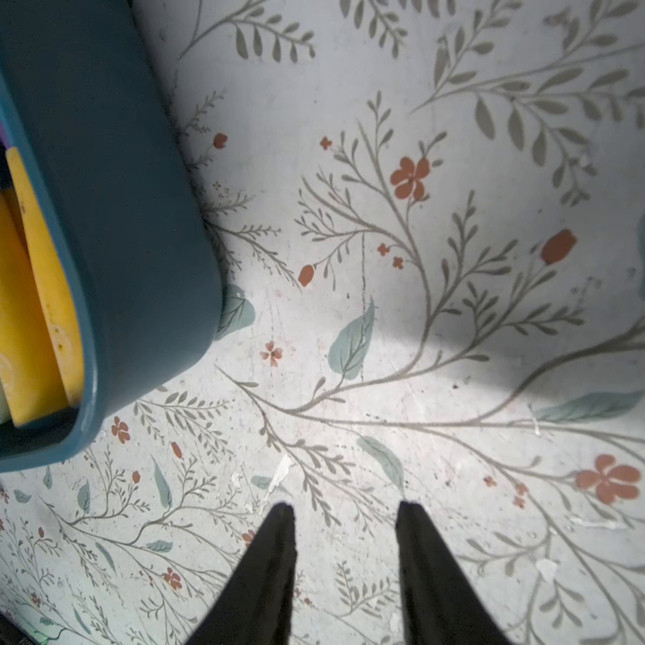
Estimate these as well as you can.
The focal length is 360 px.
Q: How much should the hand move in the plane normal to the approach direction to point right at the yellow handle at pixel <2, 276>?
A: left by 15.1 cm, up by 3.2 cm
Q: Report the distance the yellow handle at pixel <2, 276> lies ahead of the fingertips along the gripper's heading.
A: 8.3 cm
